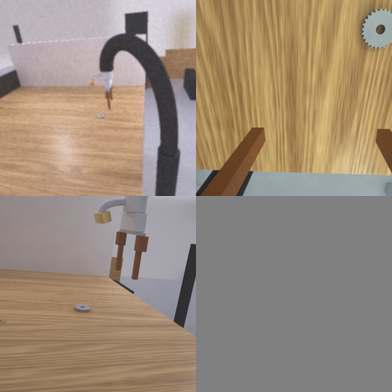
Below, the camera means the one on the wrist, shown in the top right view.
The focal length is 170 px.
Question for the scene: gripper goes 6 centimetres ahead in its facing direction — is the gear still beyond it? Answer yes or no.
Yes

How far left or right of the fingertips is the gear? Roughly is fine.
Right 8 centimetres

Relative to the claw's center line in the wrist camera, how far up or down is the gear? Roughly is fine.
Up 9 centimetres

